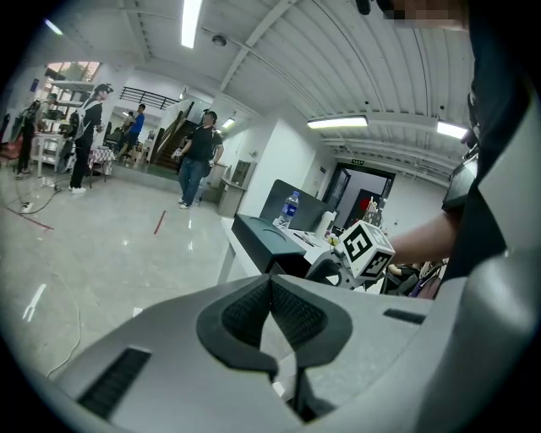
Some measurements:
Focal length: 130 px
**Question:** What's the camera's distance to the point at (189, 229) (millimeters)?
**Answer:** Around 1617 mm

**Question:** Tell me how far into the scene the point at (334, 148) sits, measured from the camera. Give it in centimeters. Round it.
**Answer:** Around 357 cm

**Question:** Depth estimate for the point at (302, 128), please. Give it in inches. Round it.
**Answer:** Around 111 in

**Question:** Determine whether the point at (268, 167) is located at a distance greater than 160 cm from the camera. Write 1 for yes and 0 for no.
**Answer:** 1

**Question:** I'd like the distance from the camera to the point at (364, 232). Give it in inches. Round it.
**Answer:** Around 7 in

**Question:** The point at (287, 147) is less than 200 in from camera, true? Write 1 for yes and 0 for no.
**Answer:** 1

